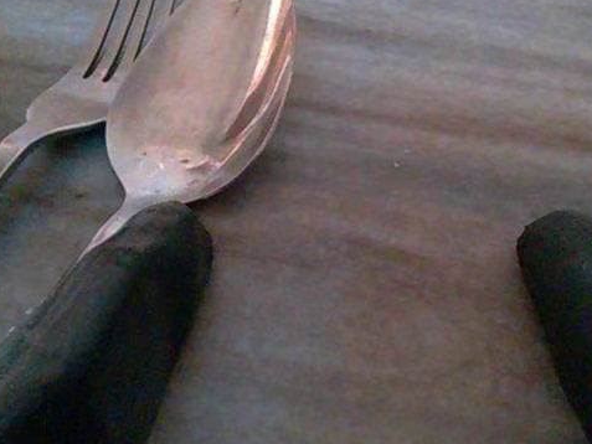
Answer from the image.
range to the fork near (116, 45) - 13.2cm.
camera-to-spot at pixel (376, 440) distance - 8.0cm.
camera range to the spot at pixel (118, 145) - 10.8cm.
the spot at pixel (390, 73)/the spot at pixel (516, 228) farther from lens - The spot at pixel (390, 73).
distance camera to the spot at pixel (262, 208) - 10.7cm.
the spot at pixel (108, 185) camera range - 11.1cm.
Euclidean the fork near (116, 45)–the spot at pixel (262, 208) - 6.5cm.
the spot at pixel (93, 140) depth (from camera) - 11.8cm.
